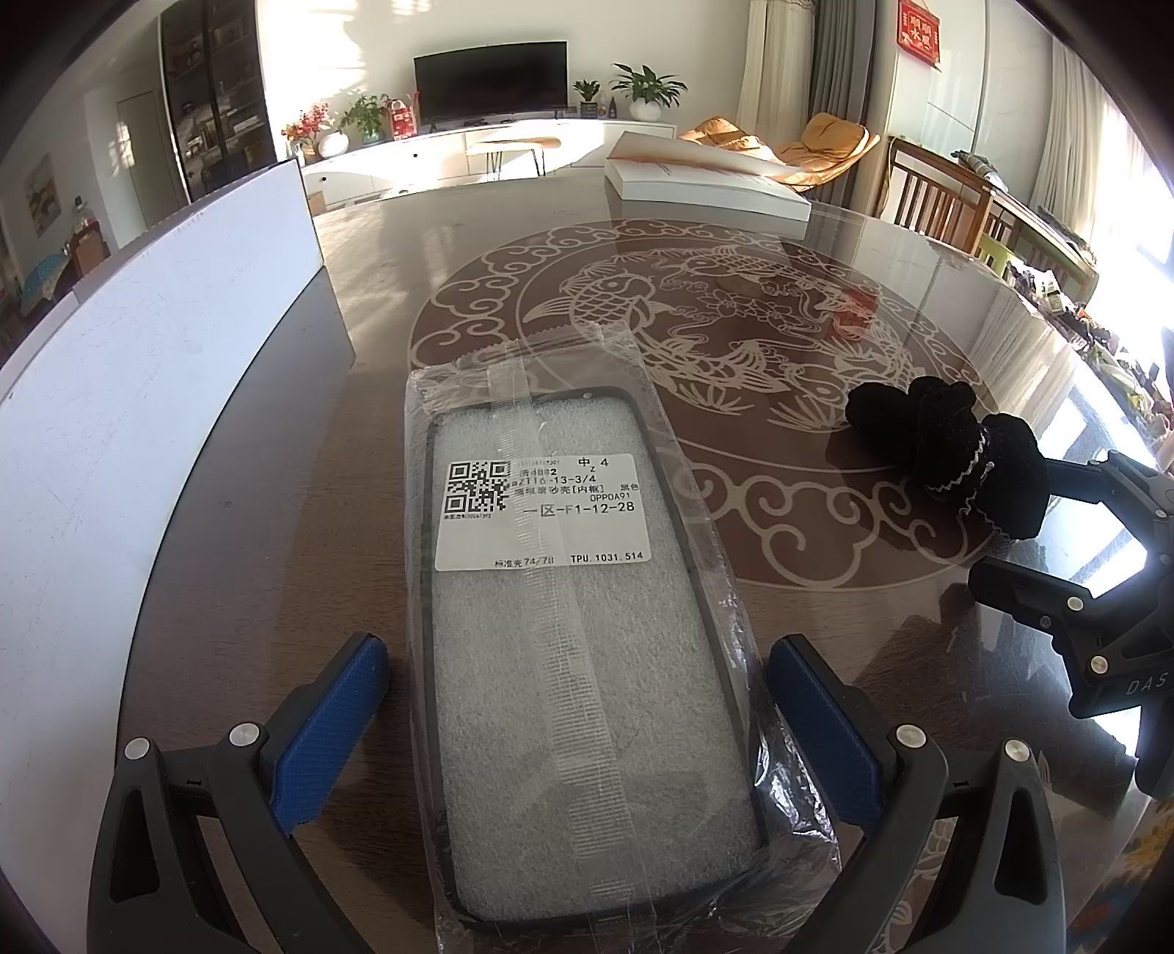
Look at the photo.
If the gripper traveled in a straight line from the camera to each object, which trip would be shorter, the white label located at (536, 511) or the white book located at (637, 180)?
the white label
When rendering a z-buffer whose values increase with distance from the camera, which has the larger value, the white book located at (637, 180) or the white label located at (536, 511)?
the white book
